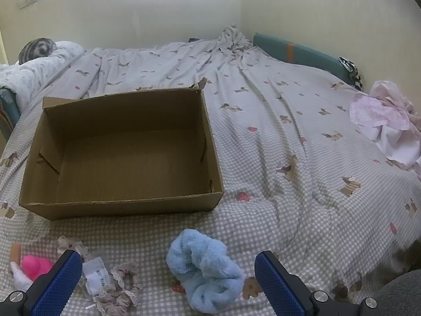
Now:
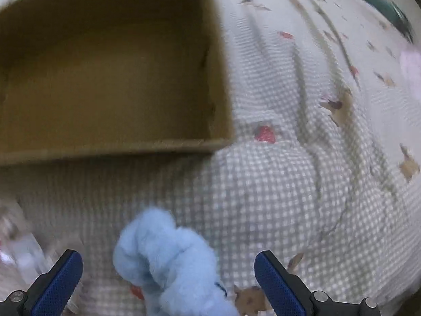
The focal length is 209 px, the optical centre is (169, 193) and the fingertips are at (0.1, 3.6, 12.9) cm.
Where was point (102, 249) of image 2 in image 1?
[150, 268]
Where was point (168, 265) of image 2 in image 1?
[203, 251]
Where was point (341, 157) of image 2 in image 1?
[292, 197]
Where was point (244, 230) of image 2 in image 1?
[237, 244]
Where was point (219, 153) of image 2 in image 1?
[216, 208]
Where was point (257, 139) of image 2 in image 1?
[238, 200]
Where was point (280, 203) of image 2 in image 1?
[255, 227]
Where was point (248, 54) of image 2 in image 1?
[229, 148]
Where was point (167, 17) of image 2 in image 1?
[177, 127]
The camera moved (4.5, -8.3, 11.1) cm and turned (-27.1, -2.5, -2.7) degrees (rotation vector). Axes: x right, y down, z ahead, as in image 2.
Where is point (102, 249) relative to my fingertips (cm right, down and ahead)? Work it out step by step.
In image 1: (150, 268)
Lens distortion: small
With the camera's turn undone = (150, 268) rotated by (27.1, 2.5, 2.7) degrees = (159, 165)
Parallax in y = 165 - 249 = -84 px
Pixels from centre = 165 - 193 = -28 px
Depth = (focal length × move down - pixels from centre × move ahead) / parallax = (209 × (-8.3) - (-28) × 11.1) / (-84) = (-1734.7 - (-310.8)) / (-84) = -1423.9 / (-84) = 17.0 cm
Right of the camera ≈ -5.8 cm
Down from the camera ≈ 4.9 cm
Offset = (right, down, depth) - fingertips = (-5.8, 4.9, 17.0) - (0.1, 3.6, 12.9) = (-5.9, 1.3, 4.1) cm
Between the fingers? no
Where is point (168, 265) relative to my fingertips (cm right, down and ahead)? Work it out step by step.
In image 1: (203, 251)
Lens distortion: small
With the camera's turn undone = (203, 251) rotated by (27.1, 2.5, 2.7) degrees = (211, 152)
Parallax in y = 152 - 265 = -113 px
Pixels from centre = 152 - 193 = -41 px
Depth = (focal length × move down - pixels from centre × move ahead) / parallax = (209 × (-8.3) - (-41) × 11.1) / (-113) = (-1734.7 - (-455.1)) / (-113) = -1279.6 / (-113) = 11.3 cm
Right of the camera ≈ -0.1 cm
Down from the camera ≈ 4.1 cm
Offset = (right, down, depth) - fingertips = (-0.1, 4.1, 11.3) - (0.1, 3.6, 12.9) = (-0.2, 0.5, -1.6) cm
Between the fingers? yes
